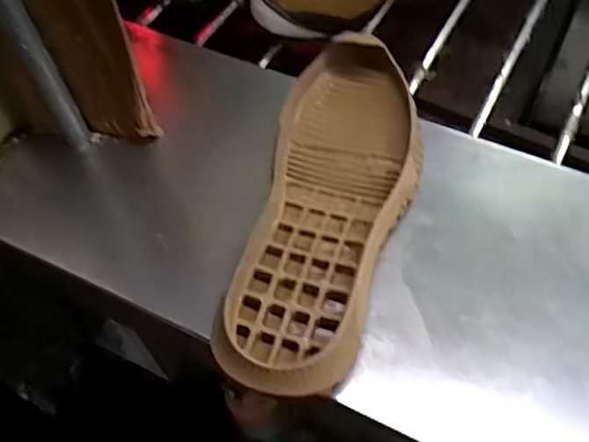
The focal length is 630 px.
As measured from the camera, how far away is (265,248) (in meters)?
0.428

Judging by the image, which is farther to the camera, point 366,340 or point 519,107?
point 519,107

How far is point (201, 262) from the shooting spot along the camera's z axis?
625mm

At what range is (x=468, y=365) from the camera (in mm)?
395

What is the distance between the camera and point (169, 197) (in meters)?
0.591

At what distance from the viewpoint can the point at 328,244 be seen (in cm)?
42.9

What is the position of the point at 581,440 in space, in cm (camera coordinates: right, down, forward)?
(16.8, 12.9, 36.4)

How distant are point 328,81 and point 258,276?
7.35 inches

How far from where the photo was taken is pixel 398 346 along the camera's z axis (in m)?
0.402

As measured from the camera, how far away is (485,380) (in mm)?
389

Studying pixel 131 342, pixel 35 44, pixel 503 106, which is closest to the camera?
pixel 35 44

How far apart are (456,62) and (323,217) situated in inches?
21.44

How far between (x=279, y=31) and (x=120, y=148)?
18.2 cm

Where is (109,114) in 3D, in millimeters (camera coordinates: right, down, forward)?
(-142, -82, 494)

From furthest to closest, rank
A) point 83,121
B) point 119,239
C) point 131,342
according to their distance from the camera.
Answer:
1. point 131,342
2. point 119,239
3. point 83,121

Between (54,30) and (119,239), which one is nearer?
(54,30)

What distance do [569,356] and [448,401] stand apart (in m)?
0.083

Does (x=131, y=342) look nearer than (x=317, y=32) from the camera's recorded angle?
No

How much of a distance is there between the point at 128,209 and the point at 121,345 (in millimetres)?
213

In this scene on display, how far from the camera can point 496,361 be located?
0.395 meters

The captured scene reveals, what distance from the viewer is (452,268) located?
1.416 feet

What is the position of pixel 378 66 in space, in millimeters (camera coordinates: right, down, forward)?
(65, -120, 490)

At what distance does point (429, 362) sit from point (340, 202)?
12.8cm
